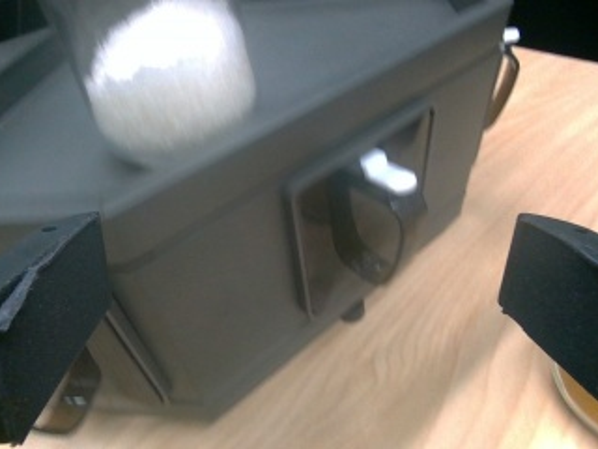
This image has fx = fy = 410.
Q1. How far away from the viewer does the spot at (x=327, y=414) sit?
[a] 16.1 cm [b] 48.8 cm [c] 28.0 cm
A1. [a] 16.1 cm

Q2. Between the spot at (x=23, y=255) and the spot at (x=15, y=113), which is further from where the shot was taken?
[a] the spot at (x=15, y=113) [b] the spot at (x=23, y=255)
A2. [a] the spot at (x=15, y=113)

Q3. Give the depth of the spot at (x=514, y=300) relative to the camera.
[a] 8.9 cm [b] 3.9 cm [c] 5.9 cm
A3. [a] 8.9 cm

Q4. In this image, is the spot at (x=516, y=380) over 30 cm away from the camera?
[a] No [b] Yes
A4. [a] No

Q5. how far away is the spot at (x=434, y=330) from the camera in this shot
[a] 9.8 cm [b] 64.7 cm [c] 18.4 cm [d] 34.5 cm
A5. [c] 18.4 cm

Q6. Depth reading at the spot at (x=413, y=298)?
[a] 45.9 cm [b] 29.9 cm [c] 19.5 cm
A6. [c] 19.5 cm

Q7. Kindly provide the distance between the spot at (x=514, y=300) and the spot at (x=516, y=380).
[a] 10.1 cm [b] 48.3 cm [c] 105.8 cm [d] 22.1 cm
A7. [a] 10.1 cm

